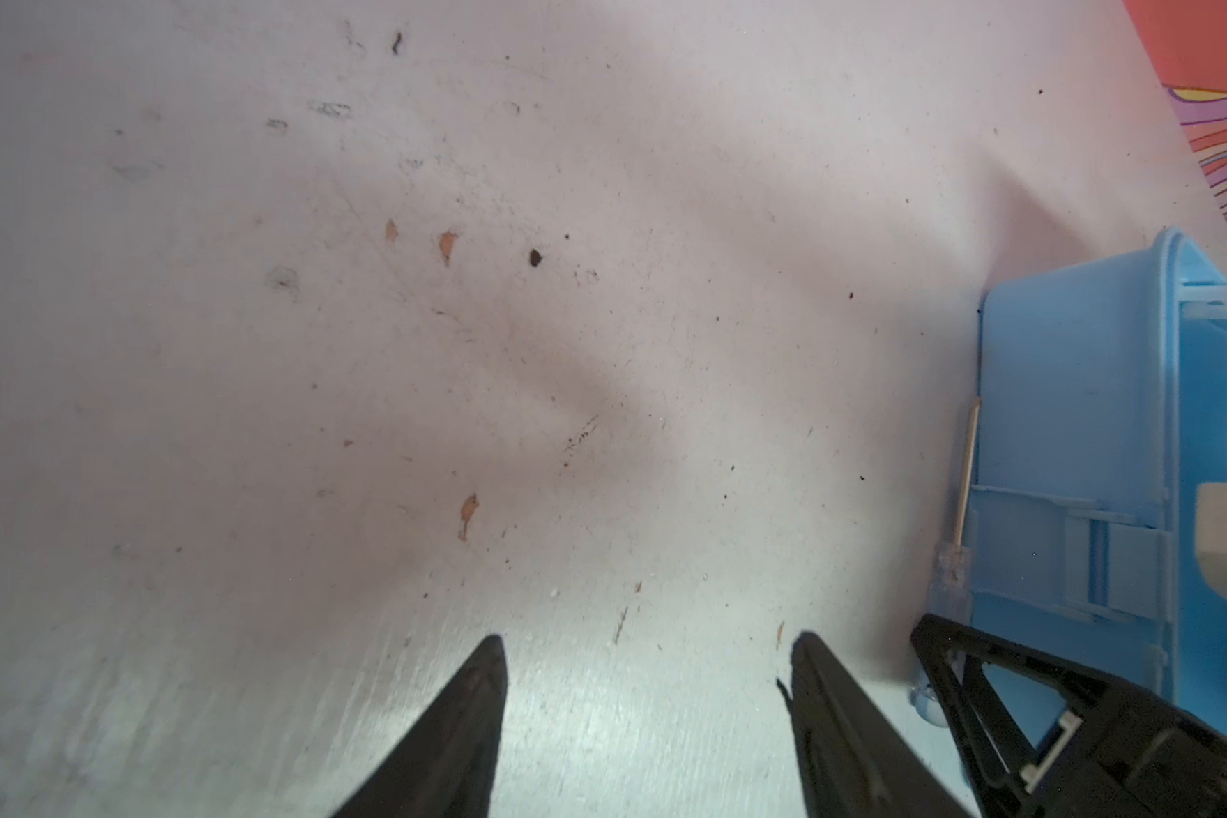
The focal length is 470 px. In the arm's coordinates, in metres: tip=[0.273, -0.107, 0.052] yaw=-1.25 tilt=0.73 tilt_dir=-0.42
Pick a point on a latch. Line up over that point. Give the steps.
Latch: pixel (1111, 561)
Spot straight below the gripper: (559, 600)
Offset right in the image ~ 0.211 m
Offset up in the image ~ -0.007 m, after correcting for the viewing angle (in raw pixels, the point is above the landing spot)
Image right, in the arm's axes = (cos(yaw), sin(yaw)) = (cos(-1.25), sin(-1.25)) = (0.315, -0.949)
Image up, in the arm's axes = (-sin(yaw), cos(yaw)) = (0.949, 0.315)
Move = offset right * image right + offset up * image up = 0.211 * (0.315, -0.949) + (-0.007) * (0.949, 0.315) = (0.060, -0.202) m
New position = tip + move = (0.273, -0.107) + (0.060, -0.202) = (0.333, -0.309) m
Distance to move = sqrt(0.060**2 + (-0.202)**2) = 0.211 m
Lined up before moving (within 0.02 m)? 0.211 >= 0.02, so no
